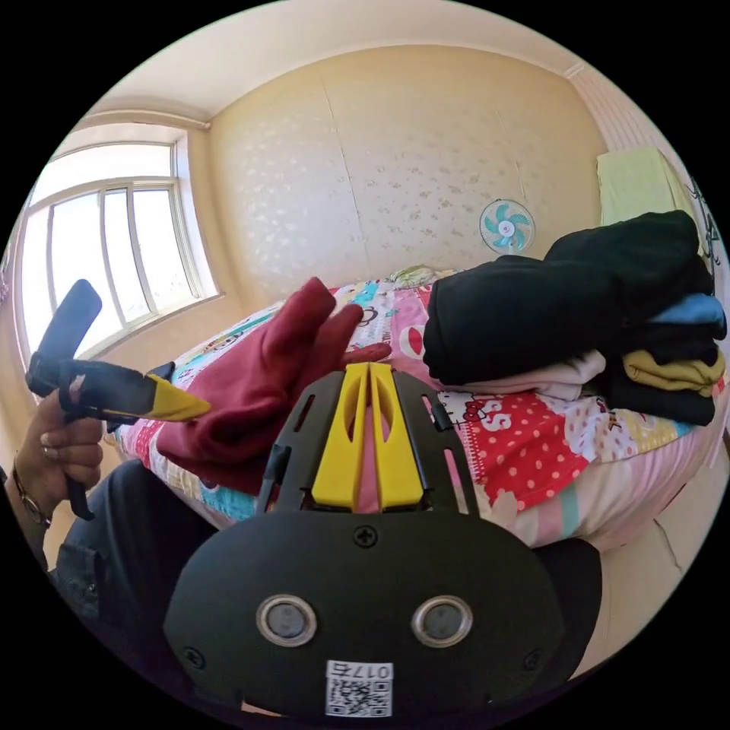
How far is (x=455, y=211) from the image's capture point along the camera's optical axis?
1.270m

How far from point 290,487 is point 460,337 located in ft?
0.776

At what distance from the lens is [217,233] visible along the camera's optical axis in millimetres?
1578

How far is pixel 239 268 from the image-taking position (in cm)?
180.5

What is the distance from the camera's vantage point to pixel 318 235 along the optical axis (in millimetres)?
1567

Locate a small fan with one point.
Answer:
(507, 226)

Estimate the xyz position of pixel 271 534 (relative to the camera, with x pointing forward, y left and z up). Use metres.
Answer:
(0.043, 0.024, -0.042)

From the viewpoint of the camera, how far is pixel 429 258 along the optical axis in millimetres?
1511

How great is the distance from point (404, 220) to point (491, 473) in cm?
177.7

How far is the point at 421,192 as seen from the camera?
1250 millimetres

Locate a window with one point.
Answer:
[106,243]

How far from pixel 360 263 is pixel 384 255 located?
204 millimetres

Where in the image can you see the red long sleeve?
(251, 388)

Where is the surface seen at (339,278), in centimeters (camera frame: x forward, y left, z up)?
(172.7, 23.2, 79.9)

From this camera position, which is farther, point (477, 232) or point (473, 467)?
point (477, 232)

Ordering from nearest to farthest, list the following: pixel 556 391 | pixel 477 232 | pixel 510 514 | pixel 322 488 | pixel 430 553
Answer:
pixel 430 553, pixel 322 488, pixel 510 514, pixel 556 391, pixel 477 232

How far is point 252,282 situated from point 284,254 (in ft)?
1.521

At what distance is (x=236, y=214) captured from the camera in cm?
150.7

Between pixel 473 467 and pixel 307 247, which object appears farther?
pixel 307 247

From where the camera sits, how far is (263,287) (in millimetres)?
1872
